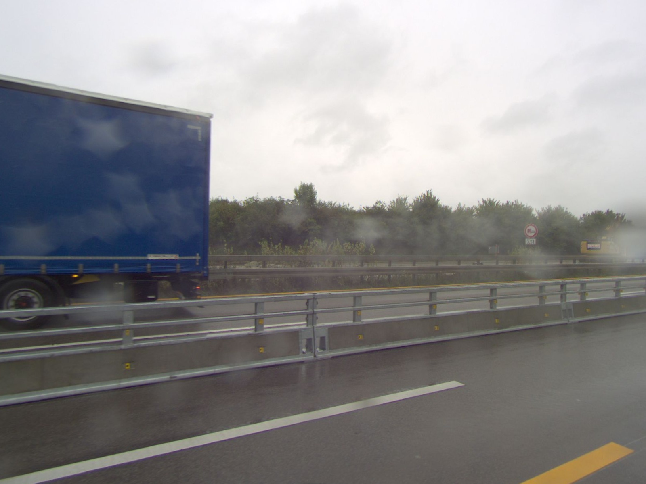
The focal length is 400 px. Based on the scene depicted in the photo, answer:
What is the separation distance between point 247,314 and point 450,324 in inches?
158

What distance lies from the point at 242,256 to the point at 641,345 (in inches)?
395

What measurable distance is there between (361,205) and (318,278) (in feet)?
131

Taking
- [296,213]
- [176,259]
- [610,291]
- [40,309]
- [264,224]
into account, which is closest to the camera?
[40,309]

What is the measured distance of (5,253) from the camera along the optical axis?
6.33 m

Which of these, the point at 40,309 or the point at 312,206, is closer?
the point at 40,309

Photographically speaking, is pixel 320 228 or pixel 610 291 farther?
pixel 320 228

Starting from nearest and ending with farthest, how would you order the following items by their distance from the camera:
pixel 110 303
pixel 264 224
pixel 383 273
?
pixel 110 303 < pixel 264 224 < pixel 383 273

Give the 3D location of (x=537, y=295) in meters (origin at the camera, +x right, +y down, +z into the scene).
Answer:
(4.24, 1.01, 7.94)

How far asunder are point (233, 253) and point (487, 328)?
5.07m

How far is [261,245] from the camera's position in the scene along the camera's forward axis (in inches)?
333

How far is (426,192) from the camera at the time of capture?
52583mm

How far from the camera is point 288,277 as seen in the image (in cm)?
1393

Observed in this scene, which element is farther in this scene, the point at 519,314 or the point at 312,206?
the point at 312,206

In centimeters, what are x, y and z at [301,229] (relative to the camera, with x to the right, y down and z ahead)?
(-233, -127, 4283)

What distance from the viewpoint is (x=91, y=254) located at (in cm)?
696

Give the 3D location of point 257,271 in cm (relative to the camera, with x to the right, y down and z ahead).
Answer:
(-140, 61, 845)

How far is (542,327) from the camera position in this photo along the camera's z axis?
789cm

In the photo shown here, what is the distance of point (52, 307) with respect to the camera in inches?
149

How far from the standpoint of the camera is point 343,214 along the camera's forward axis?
45052 millimetres

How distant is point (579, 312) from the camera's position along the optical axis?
868 centimetres

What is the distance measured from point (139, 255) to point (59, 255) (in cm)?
126

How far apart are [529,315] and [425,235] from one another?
42.5 m
